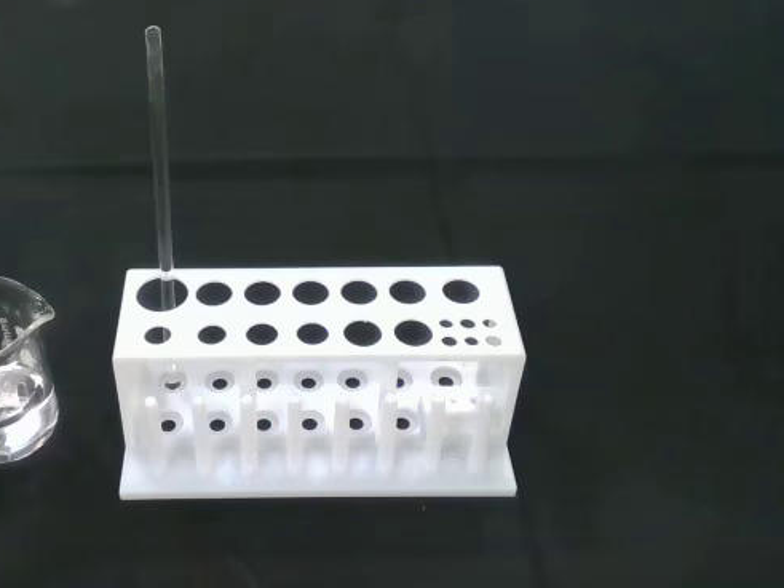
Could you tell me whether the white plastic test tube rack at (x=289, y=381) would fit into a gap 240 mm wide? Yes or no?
yes
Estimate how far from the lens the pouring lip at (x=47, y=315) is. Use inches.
It's about 21.8 in away.
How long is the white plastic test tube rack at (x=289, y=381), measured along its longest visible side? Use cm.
Looks like 22.5 cm.
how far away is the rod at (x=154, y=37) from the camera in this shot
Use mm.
About 498 mm.
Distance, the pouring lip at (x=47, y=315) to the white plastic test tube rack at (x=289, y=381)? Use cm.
The distance is about 14.2 cm.
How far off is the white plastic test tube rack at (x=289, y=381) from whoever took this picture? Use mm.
551 mm, roughly.
